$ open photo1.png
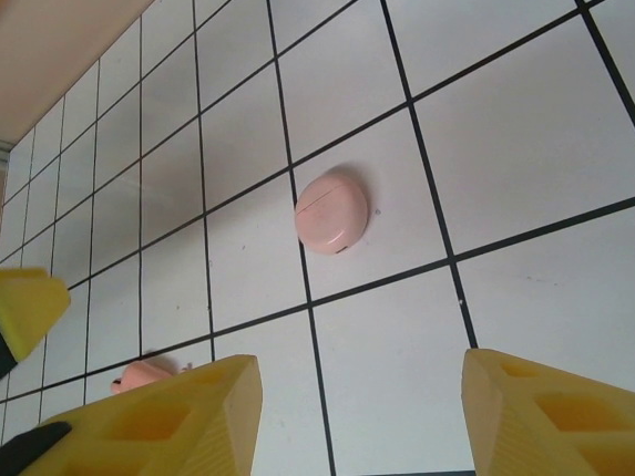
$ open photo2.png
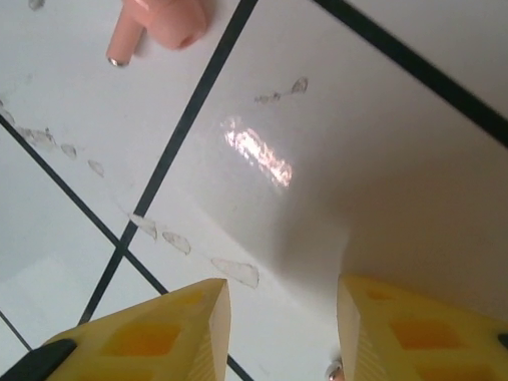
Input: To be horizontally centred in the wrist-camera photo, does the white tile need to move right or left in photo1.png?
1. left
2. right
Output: 1
